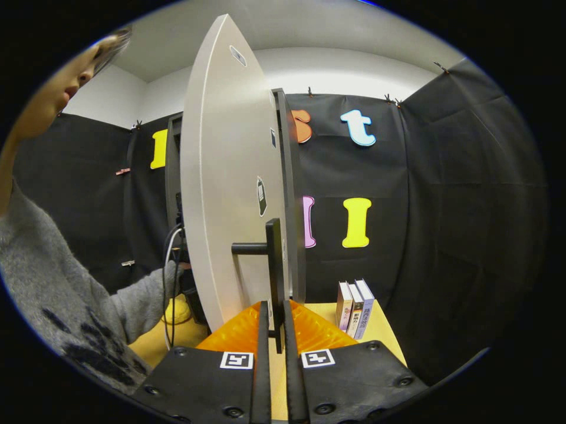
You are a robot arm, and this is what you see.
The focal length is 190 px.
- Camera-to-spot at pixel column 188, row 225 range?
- 93 mm
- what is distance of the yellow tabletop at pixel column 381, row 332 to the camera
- 496 mm
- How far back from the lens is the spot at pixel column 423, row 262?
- 749 mm
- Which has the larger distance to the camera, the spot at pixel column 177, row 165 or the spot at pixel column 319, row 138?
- the spot at pixel column 319, row 138
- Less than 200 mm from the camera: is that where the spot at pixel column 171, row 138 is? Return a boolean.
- false
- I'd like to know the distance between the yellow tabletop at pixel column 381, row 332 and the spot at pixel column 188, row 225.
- 763 mm
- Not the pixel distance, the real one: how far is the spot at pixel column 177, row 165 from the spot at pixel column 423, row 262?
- 1183 mm
